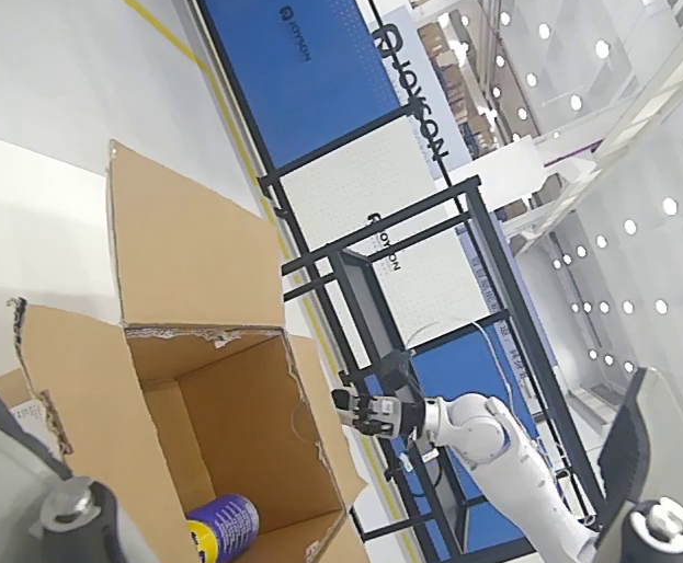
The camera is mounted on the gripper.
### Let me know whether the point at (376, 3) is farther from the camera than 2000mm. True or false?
True.

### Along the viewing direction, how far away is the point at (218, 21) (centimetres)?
371.1cm, roughly.

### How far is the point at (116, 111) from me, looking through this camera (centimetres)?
Roughly 223.4cm.

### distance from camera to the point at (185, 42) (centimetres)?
337.4cm, roughly.

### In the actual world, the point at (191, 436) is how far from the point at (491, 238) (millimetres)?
~751mm

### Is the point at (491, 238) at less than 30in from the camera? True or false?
False.

